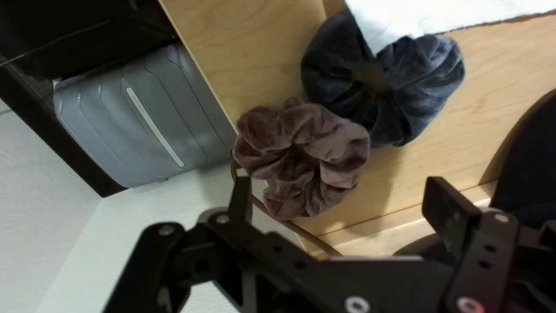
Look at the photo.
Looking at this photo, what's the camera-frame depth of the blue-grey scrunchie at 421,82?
The blue-grey scrunchie at 421,82 sits about 183 mm away.
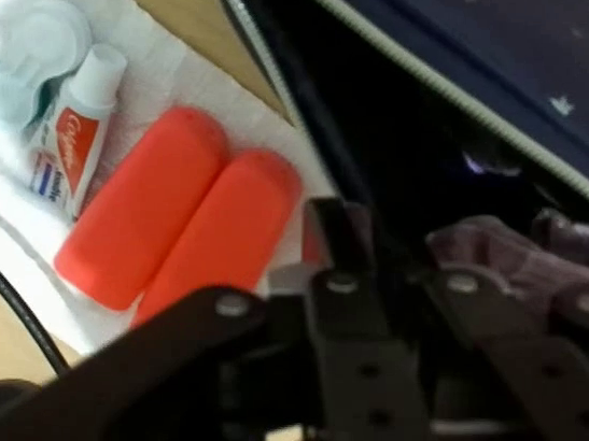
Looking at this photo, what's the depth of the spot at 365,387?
The spot at 365,387 sits about 98 mm away.
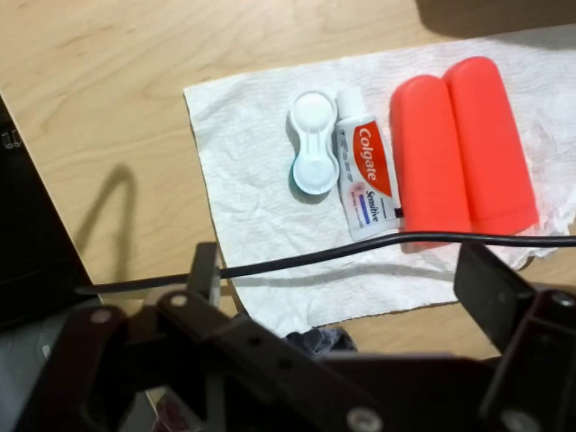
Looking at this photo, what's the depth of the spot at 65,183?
The spot at 65,183 sits about 277 mm away.
